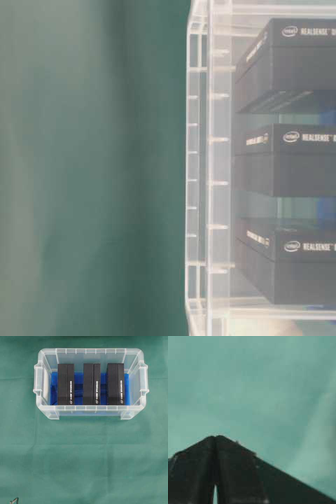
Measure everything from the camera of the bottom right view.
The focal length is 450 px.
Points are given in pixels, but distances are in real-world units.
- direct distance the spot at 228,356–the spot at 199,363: 0.027 m
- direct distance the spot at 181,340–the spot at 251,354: 0.062 m
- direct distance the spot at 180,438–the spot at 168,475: 0.327 m
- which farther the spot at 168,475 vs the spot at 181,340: the spot at 181,340
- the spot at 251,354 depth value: 0.395 m
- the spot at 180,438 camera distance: 0.431 m
